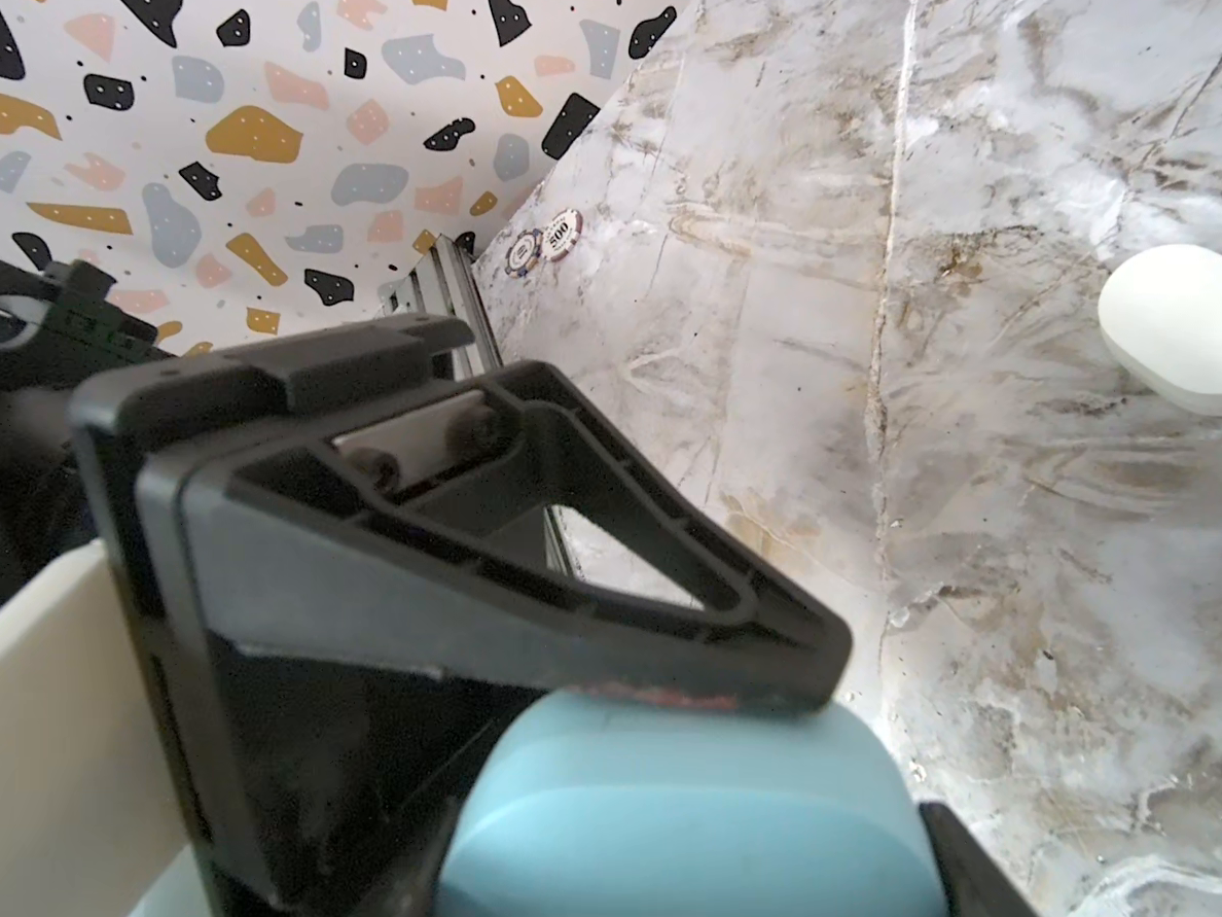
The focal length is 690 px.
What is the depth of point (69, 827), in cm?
9.3
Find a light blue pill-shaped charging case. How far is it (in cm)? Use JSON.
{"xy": [681, 863], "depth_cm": 7.3}
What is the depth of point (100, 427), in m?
0.091
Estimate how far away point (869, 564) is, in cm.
28.8
